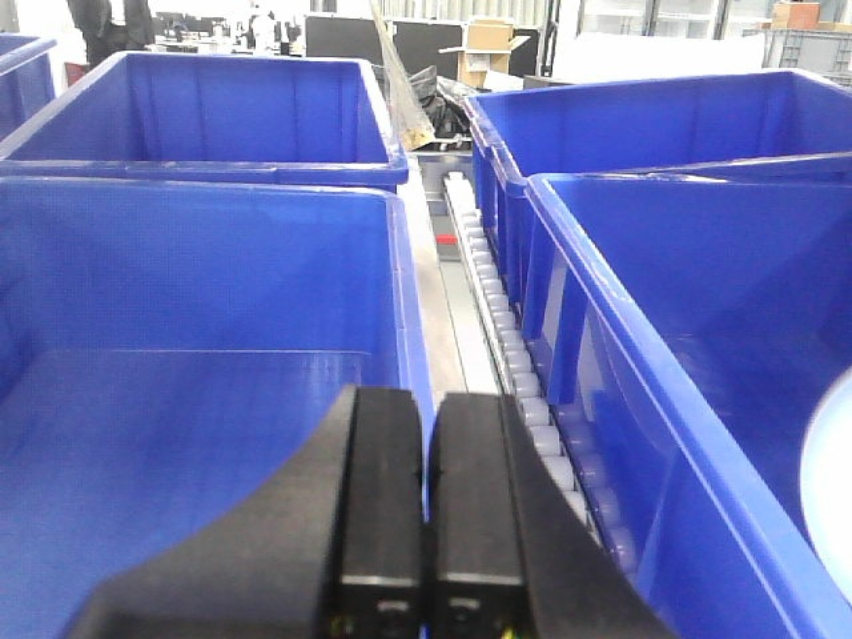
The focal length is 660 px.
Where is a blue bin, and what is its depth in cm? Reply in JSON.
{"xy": [152, 116], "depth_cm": 93.7}
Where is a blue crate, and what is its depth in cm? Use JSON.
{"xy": [687, 318], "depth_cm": 65.6}
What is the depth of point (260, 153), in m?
0.976
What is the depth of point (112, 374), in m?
0.545
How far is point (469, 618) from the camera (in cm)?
7.7
